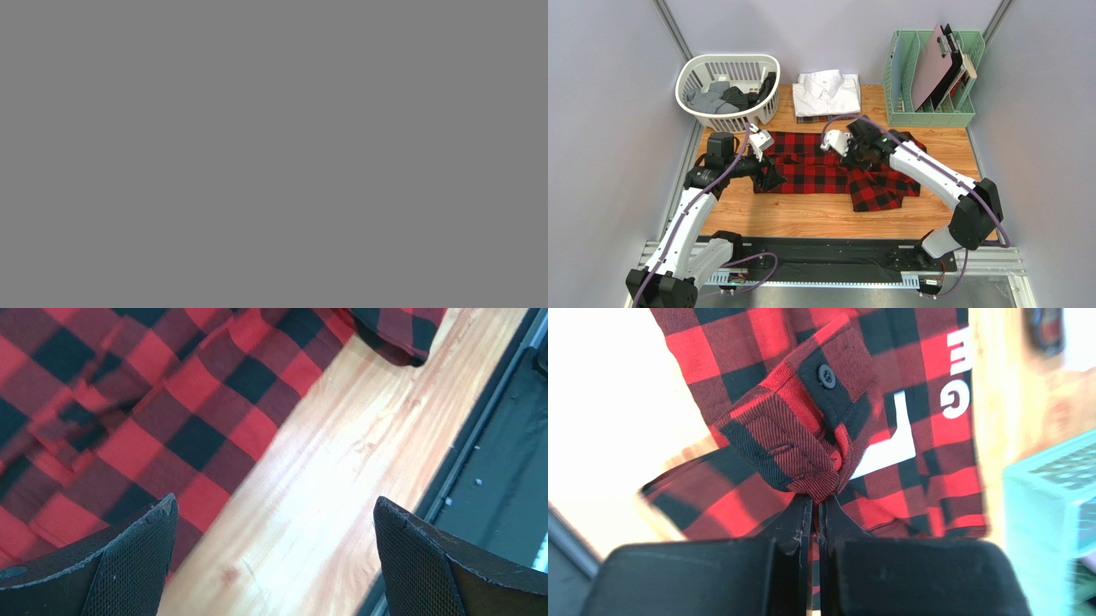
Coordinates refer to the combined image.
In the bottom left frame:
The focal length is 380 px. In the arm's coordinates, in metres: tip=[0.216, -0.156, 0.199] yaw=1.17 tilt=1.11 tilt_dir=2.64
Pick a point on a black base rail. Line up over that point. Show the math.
Black base rail: at (544, 421)
Going straight down, the gripper lands at: (234, 527)
Error right in the picture ≈ 0.354 m
Error up in the picture ≈ 0.125 m
Picture right, in the arm's axes = (cos(yaw), sin(yaw)) = (cos(1.17), sin(1.17)) = (0.390, 0.921)
Picture up, in the arm's axes = (-sin(yaw), cos(yaw)) = (-0.921, 0.390)
Move = error right × picture right + error up × picture up = 0.354 × (0.390, 0.921) + 0.125 × (-0.921, 0.390) = (0.023, 0.375) m
Target = tip + move = (0.216, -0.156) + (0.023, 0.375) = (0.239, 0.219) m
Length of the move = √(0.023² + 0.375²) = 0.376 m
Already lined up (within 0.02 m)? 0.376 ≥ 0.02, so no
